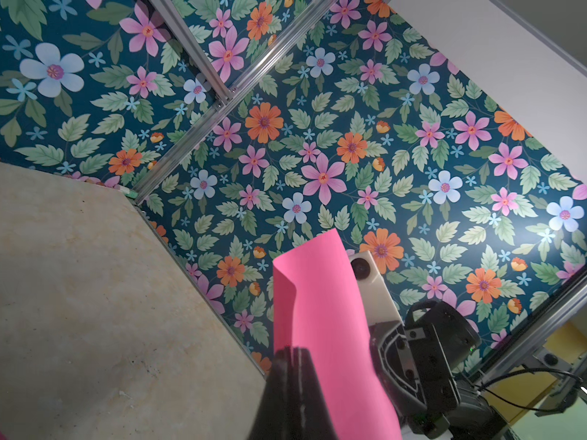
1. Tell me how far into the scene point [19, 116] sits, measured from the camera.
427 millimetres
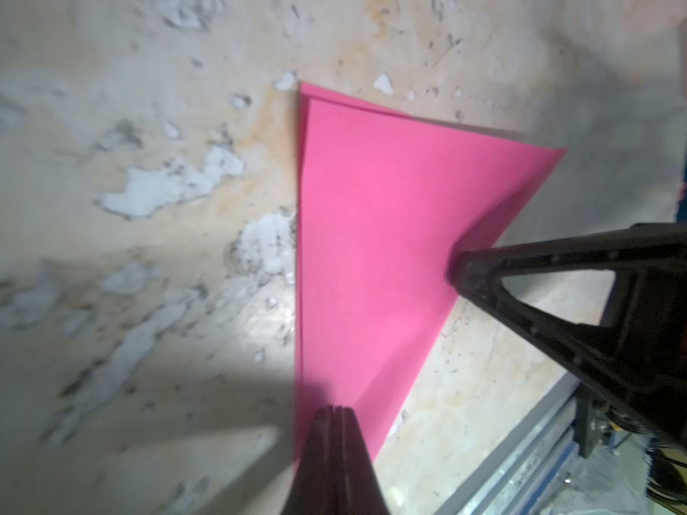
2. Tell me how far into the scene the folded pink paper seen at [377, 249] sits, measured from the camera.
98 millimetres
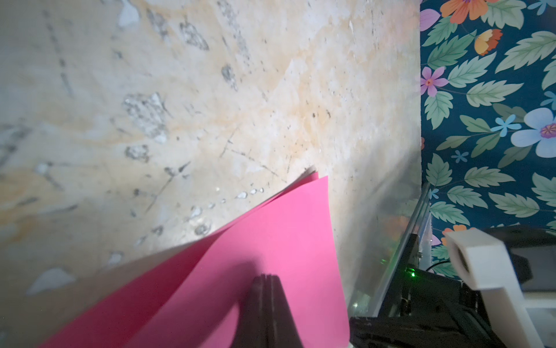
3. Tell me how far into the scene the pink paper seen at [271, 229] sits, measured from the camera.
102 millimetres
